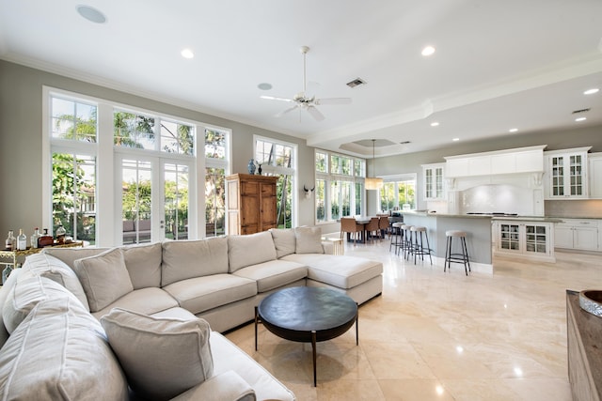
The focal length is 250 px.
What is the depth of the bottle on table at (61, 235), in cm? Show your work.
Edges: (61, 224), (61, 244)
Physical size ≈ 27.2 cm
Size in the image = 244 - 224 = 20 px
Distance = focal length × physical size / size in the image = 250 × 27.2 / 20 = 340.0 cm
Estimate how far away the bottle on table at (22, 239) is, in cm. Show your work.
Edges: (21, 229), (21, 250)
Physical size ≈ 26.0 cm
Size in the image = 250 - 229 = 21 px
Distance = focal length × physical size / size in the image = 250 × 26.0 / 21 = 309.5 cm
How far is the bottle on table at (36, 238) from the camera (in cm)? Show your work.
Edges: (37, 227), (32, 248)
Physical size ≈ 26.9 cm
Size in the image = √((37 - 32)² + (248 - 227)²) = 22 px
Distance = focal length × physical size / size in the image = 250 × 26.9 / 22 = 305.7 cm
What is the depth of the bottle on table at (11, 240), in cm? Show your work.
Edges: (11, 230), (10, 250)
Physical size ≈ 25.0 cm
Size in the image = √((11 - 10)² + (250 - 230)²) = 20 px
Distance = focal length × physical size / size in the image = 250 × 25.0 / 20 = 312.5 cm
